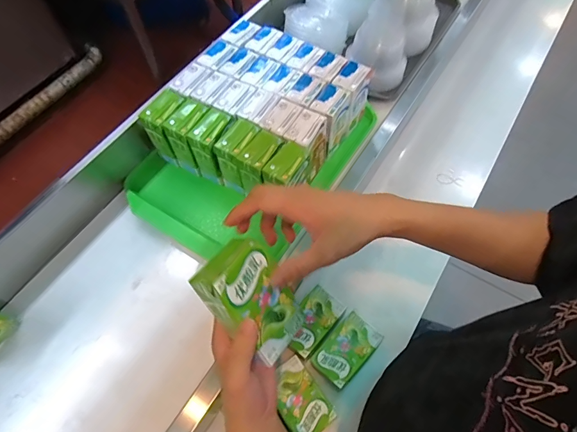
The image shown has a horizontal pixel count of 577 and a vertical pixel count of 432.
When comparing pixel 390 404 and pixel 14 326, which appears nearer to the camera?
pixel 390 404

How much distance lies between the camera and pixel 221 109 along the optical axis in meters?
0.59

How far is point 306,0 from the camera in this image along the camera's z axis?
79.8 centimetres

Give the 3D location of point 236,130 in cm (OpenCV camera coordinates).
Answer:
(-7.5, -12.5, 57.0)

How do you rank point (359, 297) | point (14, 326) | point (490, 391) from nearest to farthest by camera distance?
point (490, 391), point (14, 326), point (359, 297)

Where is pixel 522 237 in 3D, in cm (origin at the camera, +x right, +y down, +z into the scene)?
(23.7, 2.2, 36.7)

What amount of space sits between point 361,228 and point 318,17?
56.9 cm

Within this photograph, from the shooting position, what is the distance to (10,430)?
0.48m

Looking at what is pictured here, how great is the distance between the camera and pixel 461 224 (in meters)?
0.36

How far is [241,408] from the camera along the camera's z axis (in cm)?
33.6

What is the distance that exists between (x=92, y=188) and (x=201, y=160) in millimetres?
196

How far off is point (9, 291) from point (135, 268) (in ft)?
0.61

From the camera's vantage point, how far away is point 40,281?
0.58m

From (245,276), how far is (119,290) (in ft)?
1.00

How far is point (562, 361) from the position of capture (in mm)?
231

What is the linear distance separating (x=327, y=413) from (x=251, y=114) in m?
0.46

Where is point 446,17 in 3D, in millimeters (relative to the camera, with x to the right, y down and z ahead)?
(372, -464, 878)

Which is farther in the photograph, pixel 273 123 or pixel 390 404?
pixel 273 123

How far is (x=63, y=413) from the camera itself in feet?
1.61

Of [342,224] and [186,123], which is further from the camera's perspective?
[186,123]

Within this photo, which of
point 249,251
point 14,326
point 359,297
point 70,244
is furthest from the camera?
point 359,297

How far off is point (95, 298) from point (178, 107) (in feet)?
1.01

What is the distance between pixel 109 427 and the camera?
488mm
